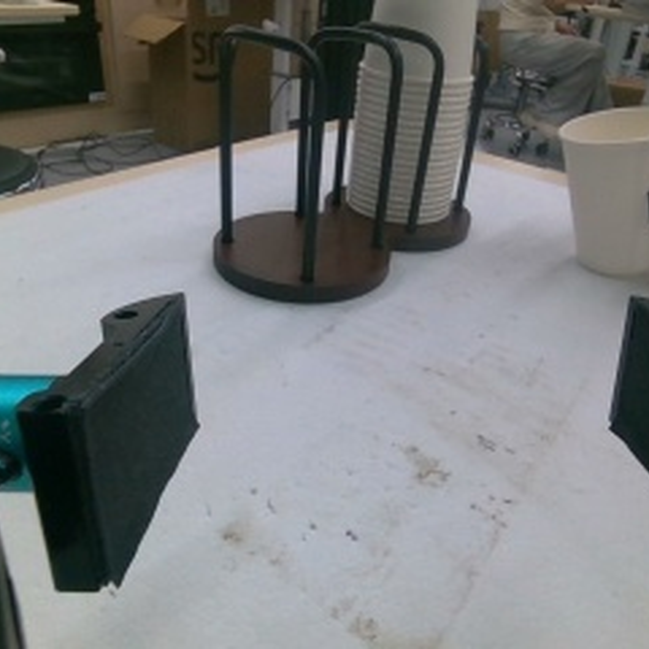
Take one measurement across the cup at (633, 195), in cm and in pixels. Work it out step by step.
True span ≈ 11.1 cm
Opposite edges: (625, 108), (640, 272)
Apparent span = √((640 − 625)² + (272 − 108)²) = 165 px
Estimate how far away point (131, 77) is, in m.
2.76
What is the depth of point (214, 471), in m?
0.21
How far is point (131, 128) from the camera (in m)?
2.85
